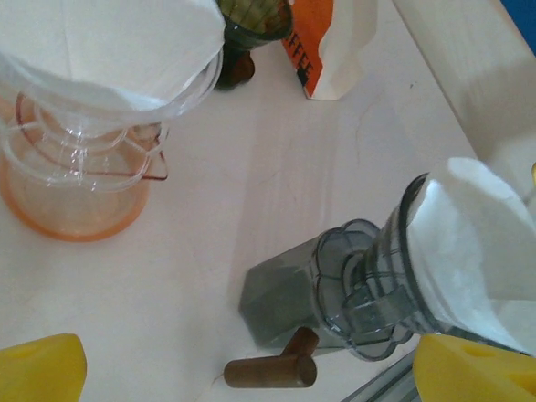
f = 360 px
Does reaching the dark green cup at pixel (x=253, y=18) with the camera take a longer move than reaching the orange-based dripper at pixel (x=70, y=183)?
yes
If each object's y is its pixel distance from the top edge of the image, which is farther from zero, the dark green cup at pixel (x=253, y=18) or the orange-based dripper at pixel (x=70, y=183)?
the orange-based dripper
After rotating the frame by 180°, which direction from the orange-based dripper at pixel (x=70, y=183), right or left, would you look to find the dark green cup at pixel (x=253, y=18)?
left
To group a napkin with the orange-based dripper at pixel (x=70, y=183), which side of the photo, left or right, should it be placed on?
left
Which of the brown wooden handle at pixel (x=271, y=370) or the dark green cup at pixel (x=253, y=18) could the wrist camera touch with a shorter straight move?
the brown wooden handle
